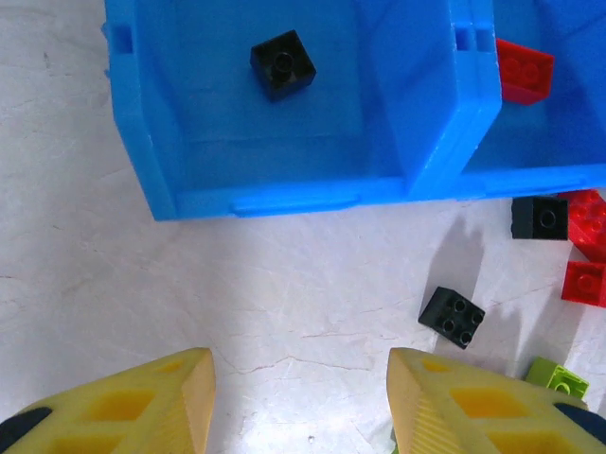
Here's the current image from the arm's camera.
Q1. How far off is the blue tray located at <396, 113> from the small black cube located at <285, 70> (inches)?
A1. 3.0 inches

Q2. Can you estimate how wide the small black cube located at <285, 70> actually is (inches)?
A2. About 1.4 inches, judging by the image.

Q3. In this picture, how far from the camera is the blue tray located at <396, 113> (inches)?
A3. Looks like 8.6 inches.

